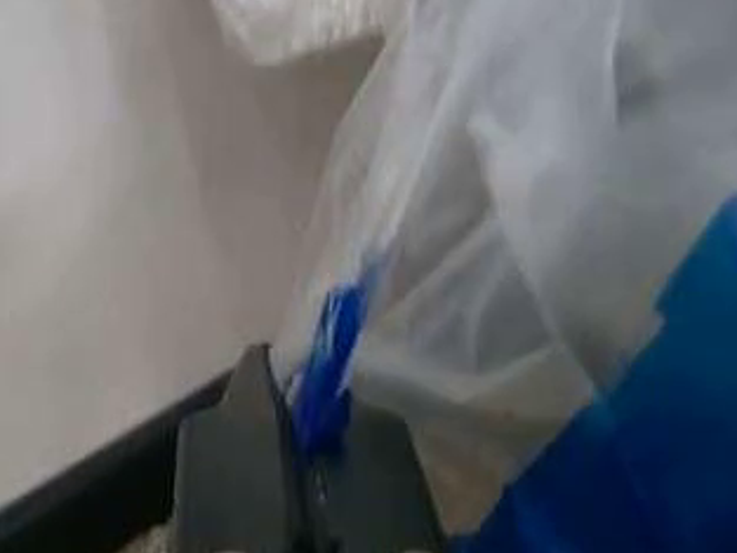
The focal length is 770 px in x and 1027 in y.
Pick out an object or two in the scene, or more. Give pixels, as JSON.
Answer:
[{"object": "bag", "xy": [639, 175]}]

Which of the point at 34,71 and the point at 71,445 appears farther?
the point at 71,445

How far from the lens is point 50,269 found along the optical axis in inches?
11.51

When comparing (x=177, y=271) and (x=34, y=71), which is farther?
(x=177, y=271)

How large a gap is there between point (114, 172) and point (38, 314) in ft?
0.179

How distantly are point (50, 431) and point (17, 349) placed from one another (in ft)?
0.127

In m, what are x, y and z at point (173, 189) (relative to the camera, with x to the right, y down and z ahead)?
(-0.083, -0.028, 0.314)

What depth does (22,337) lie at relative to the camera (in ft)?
0.966

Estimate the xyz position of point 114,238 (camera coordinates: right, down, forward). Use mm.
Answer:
(-106, -12, 305)

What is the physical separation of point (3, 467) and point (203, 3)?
17.3 cm

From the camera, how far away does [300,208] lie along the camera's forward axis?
36.0 cm

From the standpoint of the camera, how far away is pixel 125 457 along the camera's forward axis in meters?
0.346

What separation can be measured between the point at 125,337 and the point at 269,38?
133 millimetres

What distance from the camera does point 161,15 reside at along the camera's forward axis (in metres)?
0.281

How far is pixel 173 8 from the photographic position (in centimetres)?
28.3

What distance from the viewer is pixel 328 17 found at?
0.817ft

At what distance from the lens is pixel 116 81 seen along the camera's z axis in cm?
28.1
